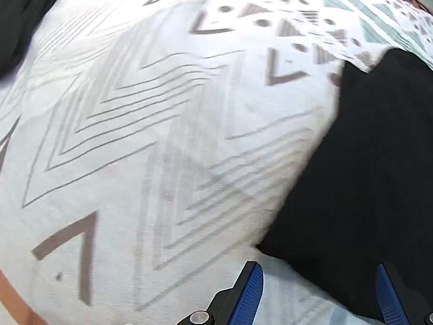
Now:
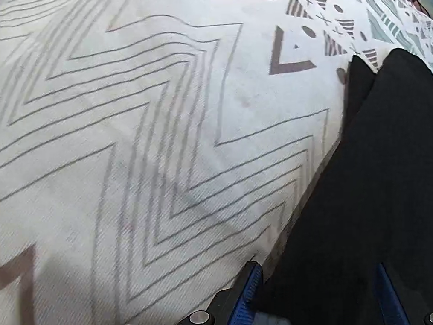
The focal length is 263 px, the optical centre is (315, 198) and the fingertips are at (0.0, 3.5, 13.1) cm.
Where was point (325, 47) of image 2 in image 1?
[316, 57]
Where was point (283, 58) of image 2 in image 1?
[278, 72]
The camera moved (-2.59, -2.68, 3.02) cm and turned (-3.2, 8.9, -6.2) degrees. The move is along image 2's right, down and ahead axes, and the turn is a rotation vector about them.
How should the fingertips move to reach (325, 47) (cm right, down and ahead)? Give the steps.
Match in image 1: (316, 57)
Lens distortion: significant, but it mostly cancels in the depth
Without the rotation = (316, 57) rotated by (3.2, -8.9, 6.2) degrees = (291, 35)
Parallax in x = 291 - 325 = -34 px
Pixels from centre = 291 - 315 = -24 px
Depth = (focal length * move right - pixels from centre * move ahead) / parallax = (263 * (-2.59) - (-24) * 3.02) / (-34) = (-681.17 - (-72.48)) / (-34) = -608.69 / (-34) = 17.9 cm
Right of the camera ≈ 0.7 cm
Down from the camera ≈ -11.7 cm
Offset = (right, down, depth) - fingertips = (0.7, -11.7, 17.9) - (0.0, 3.5, 13.1) = (0.7, -15.2, 4.8) cm
Between the fingers? no
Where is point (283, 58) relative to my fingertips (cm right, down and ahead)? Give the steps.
Match in image 1: (278, 72)
Lens distortion: significant, but it mostly cancels in the depth
Without the rotation = (278, 72) rotated by (3.2, -8.9, 6.2) degrees = (249, 43)
Parallax in x = 249 - 283 = -34 px
Pixels from centre = 249 - 315 = -66 px
Depth = (focal length * move right - pixels from centre * move ahead) / parallax = (263 * (-2.59) - (-66) * 3.02) / (-34) = (-681.17 - (-199.32)) / (-34) = -481.85 / (-34) = 14.2 cm
Right of the camera ≈ -2.0 cm
Down from the camera ≈ -8.4 cm
Offset = (right, down, depth) - fingertips = (-2.0, -8.4, 14.2) - (0.0, 3.5, 13.1) = (-2.0, -11.9, 1.1) cm
Between the fingers? no
